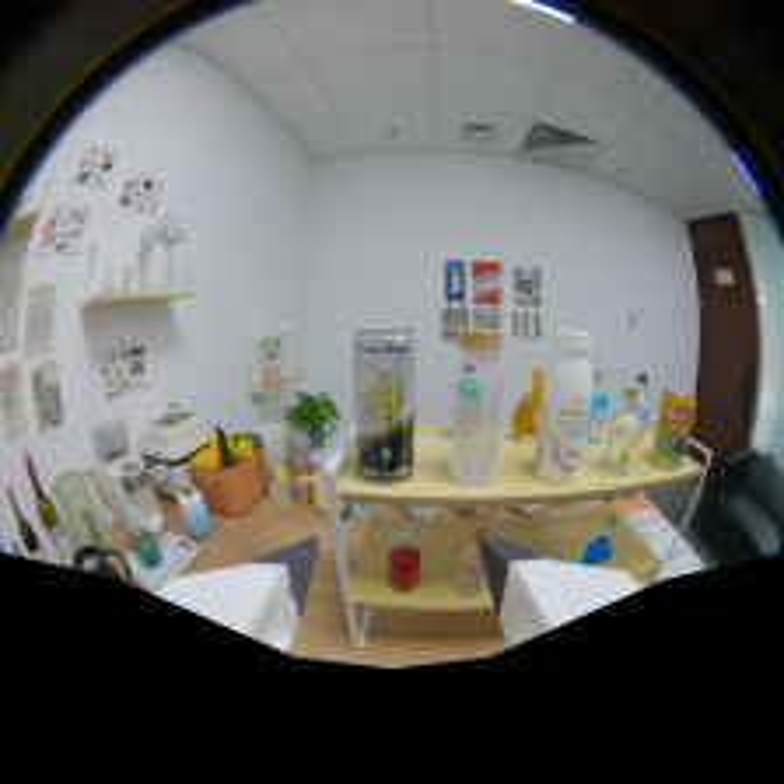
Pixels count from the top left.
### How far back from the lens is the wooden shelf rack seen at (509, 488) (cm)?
roughly 26.7 cm

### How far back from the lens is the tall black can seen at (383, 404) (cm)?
roughly 25.9 cm

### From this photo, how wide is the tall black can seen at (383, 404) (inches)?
roughly 2.0 in

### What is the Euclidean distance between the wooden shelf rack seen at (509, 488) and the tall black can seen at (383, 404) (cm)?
roughly 14.4 cm

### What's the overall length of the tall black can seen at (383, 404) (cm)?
roughly 13.2 cm

